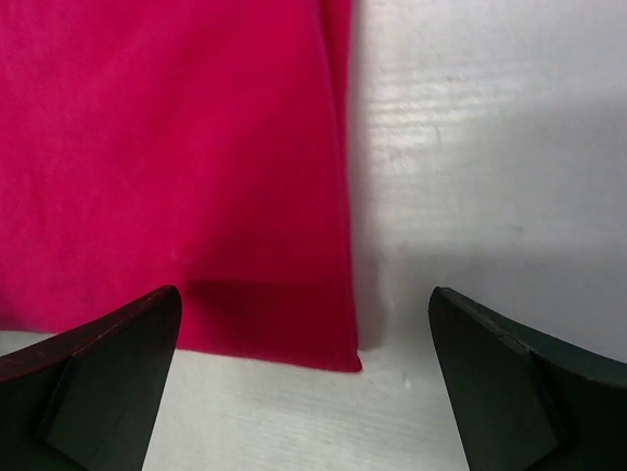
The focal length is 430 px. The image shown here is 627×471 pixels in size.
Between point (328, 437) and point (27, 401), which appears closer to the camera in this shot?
point (27, 401)

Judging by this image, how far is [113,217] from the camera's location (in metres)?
0.18

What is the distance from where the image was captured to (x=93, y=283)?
0.19 m

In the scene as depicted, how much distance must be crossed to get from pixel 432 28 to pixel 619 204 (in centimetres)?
7.5

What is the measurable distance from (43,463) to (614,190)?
0.15 m

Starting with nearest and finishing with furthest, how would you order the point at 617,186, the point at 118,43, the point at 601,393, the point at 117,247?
1. the point at 601,393
2. the point at 617,186
3. the point at 118,43
4. the point at 117,247

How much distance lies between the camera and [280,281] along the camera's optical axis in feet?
0.52

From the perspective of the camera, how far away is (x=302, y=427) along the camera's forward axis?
17.9cm

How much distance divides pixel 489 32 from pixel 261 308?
12.0 centimetres

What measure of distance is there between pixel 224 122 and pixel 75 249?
9.8 centimetres

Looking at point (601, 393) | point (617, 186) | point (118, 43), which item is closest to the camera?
point (601, 393)

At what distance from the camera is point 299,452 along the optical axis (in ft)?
0.60

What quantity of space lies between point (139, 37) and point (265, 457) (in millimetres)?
182

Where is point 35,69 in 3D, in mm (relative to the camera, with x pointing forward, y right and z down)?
(180, -119, -71)

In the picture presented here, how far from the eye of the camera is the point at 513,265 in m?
0.14

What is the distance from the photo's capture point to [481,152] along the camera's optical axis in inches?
5.24

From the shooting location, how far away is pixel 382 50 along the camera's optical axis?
137 millimetres

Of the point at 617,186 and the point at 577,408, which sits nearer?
the point at 577,408

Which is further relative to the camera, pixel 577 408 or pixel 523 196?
pixel 523 196

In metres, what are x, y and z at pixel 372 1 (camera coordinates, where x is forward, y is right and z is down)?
(0.135, 0.019, -0.073)

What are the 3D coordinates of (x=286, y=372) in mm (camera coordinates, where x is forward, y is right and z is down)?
(176, -11, 57)

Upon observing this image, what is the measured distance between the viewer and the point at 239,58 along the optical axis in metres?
0.15

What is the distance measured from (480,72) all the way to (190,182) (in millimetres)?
107
